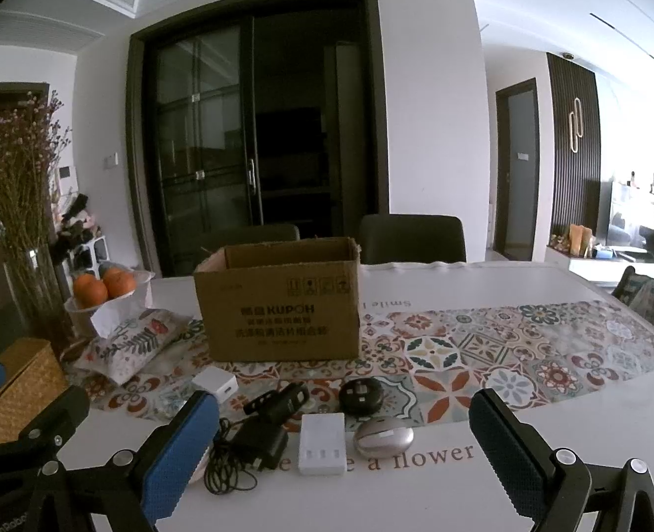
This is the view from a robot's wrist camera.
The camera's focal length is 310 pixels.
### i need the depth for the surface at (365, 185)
1.808 meters

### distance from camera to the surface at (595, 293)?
0.580 meters

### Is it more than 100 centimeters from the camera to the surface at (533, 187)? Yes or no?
yes

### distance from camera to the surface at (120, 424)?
0.306 meters

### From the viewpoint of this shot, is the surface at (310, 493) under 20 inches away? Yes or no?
yes

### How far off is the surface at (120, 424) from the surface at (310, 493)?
0.283 meters

